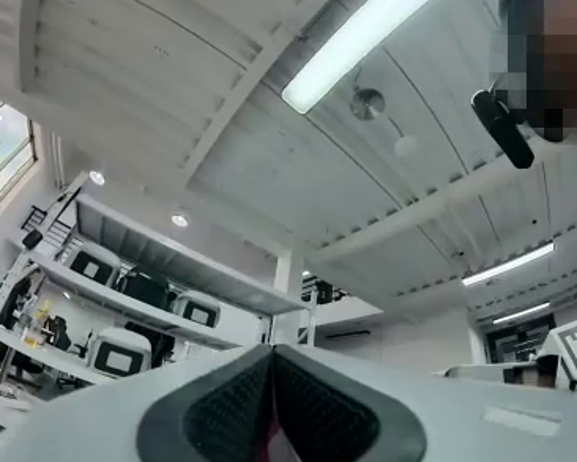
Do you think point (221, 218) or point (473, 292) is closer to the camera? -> point (221, 218)
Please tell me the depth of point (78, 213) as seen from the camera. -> 4.2 ft
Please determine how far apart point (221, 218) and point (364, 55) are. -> 6.6 ft
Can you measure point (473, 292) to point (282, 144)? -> 14.8 ft
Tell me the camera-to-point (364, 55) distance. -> 3.5 ft
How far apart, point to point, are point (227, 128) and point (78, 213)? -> 4.5 ft
